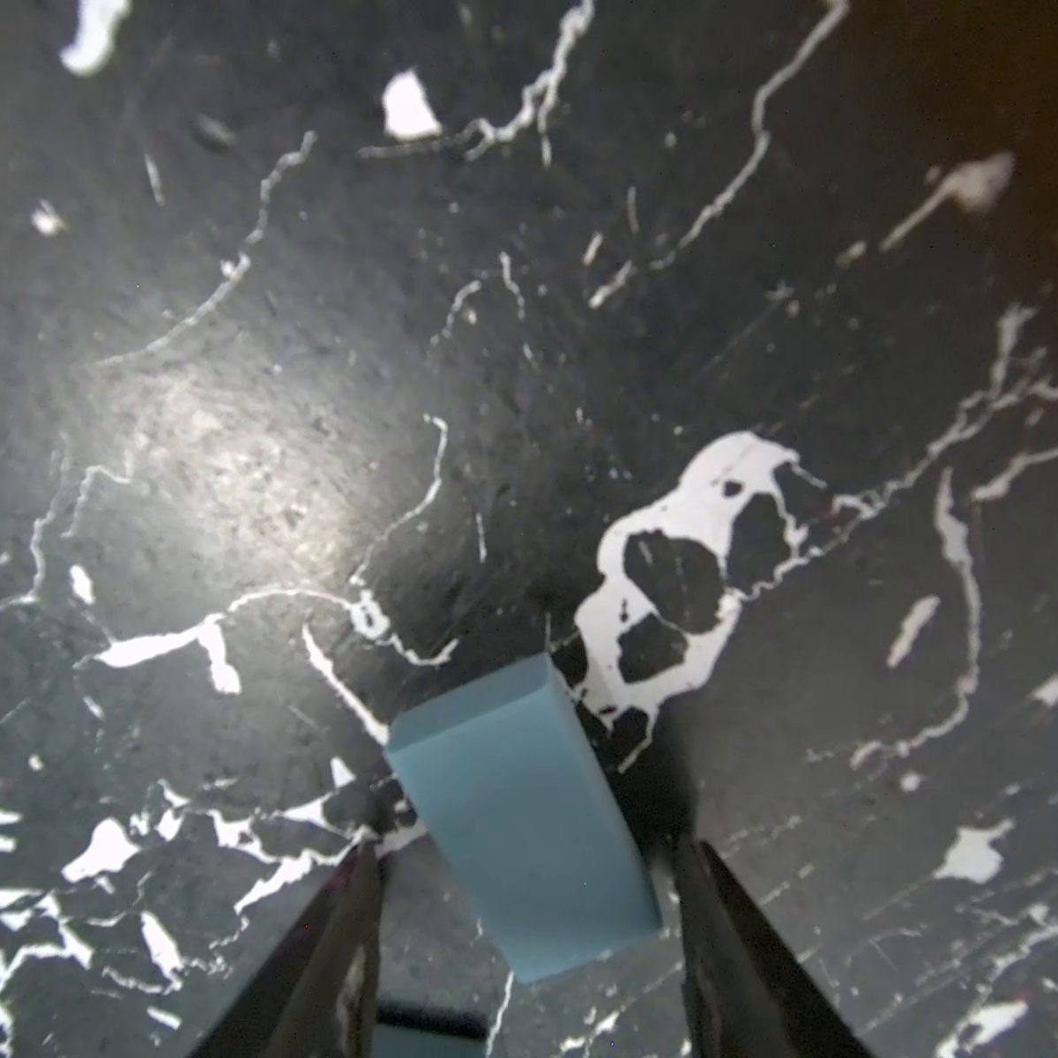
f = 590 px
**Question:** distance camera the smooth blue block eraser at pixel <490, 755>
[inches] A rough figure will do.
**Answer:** 3 in

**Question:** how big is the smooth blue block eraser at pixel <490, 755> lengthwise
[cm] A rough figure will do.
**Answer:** 4 cm

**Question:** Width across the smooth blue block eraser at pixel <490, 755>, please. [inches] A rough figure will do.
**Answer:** 1 in

